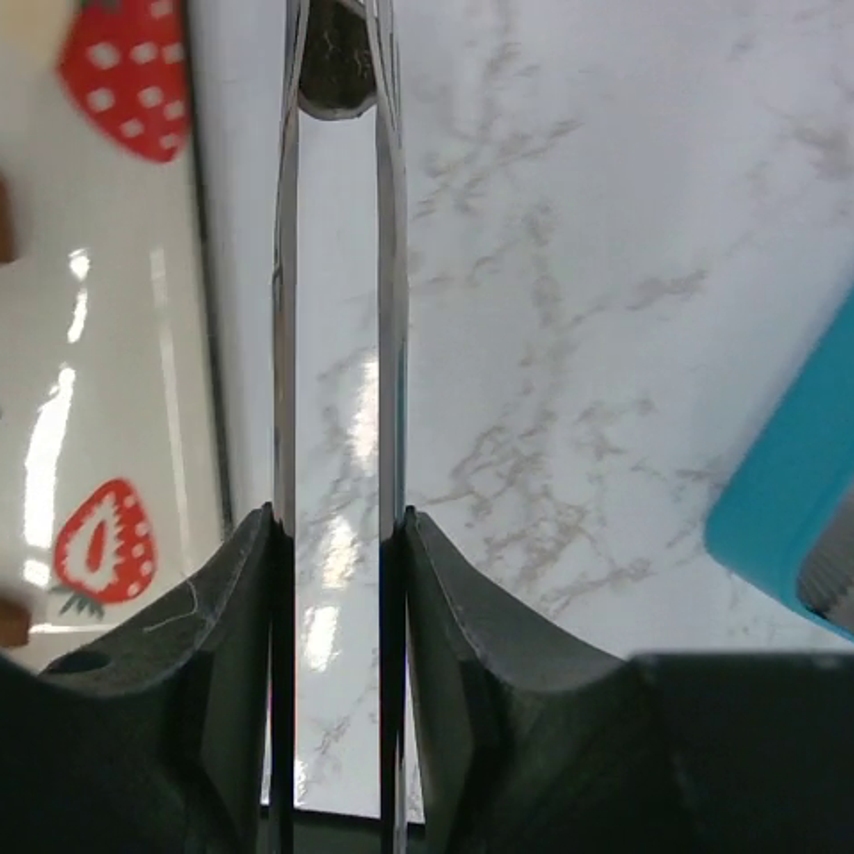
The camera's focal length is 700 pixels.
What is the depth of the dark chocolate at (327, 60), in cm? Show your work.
Actual size: about 1.8 cm
Edges: (303, 60), (370, 60)
Size in pixels = 370 - 303 = 67 px
Depth = focal length * actual size / size in pixels = 700 * 1.8 / 67 = 18.8 cm
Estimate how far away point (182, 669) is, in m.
0.066
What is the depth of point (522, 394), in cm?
32.3
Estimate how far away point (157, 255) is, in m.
0.290
